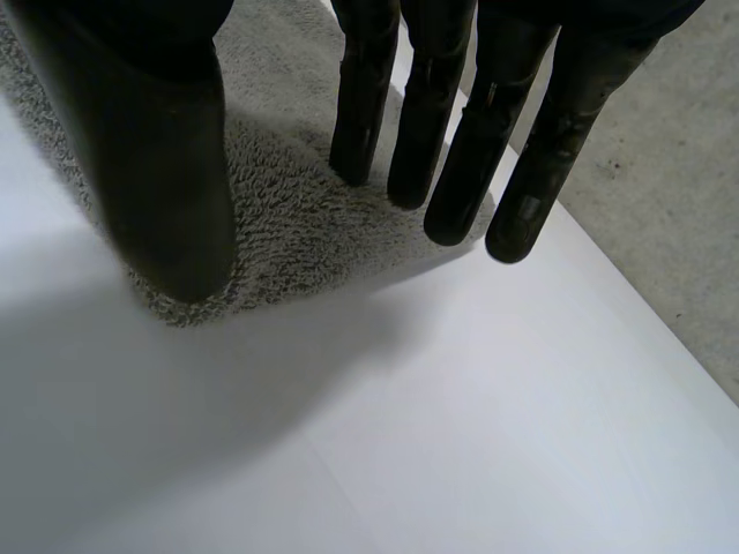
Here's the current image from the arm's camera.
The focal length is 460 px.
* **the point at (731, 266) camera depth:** 505 mm.
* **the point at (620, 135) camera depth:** 536 mm.
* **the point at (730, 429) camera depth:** 473 mm.
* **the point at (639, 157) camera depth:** 531 mm.
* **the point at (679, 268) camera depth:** 533 mm.
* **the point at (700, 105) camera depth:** 490 mm.
